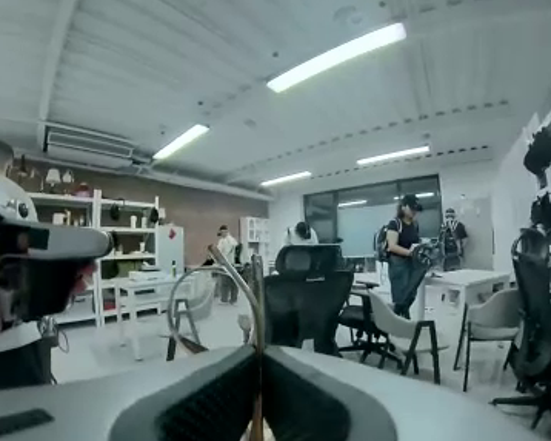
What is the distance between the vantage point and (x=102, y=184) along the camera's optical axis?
11.448 feet

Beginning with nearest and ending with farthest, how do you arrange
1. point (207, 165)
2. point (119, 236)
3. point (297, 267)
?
1. point (297, 267)
2. point (119, 236)
3. point (207, 165)

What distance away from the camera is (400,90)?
8.133 feet

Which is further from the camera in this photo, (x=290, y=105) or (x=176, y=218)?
(x=176, y=218)

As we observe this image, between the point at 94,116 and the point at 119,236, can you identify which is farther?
the point at 119,236

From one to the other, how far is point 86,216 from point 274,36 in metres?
3.562

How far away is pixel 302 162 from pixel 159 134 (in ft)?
8.870

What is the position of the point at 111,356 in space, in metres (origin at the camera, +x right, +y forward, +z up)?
(-1.691, 1.842, -1.400)

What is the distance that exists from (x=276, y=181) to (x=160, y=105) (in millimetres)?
2786

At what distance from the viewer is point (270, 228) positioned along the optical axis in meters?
5.436

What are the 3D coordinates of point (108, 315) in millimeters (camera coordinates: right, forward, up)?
(-2613, 2950, -1466)

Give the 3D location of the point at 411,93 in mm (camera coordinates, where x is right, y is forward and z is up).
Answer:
(1712, 2518, 1603)

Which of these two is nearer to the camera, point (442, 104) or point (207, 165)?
point (442, 104)

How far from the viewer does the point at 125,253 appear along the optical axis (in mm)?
3376

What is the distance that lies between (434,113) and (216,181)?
14.878 ft

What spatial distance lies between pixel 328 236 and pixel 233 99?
366.3cm

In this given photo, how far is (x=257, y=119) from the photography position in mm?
3207

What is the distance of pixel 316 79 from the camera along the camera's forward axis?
2389mm

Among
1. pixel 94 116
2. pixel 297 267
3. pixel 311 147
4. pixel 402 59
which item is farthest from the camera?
pixel 311 147

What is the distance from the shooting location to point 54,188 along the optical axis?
252.4cm

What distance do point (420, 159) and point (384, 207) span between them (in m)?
1.315

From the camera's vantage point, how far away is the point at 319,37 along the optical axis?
178.2cm

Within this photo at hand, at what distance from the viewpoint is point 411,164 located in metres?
4.593
